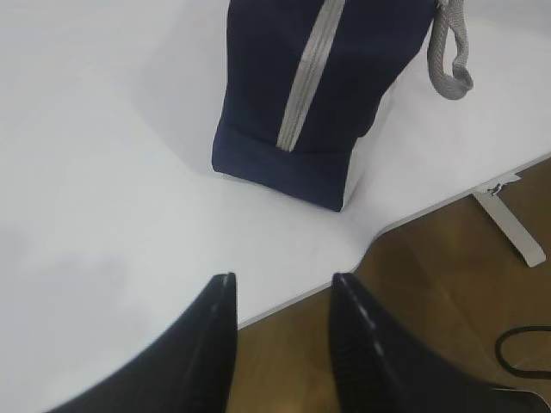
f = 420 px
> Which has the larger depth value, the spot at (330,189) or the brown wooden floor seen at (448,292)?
brown wooden floor seen at (448,292)
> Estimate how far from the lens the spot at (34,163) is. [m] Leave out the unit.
0.459
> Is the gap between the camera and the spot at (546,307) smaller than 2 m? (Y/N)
Y
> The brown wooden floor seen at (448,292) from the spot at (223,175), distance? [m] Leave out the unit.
0.962
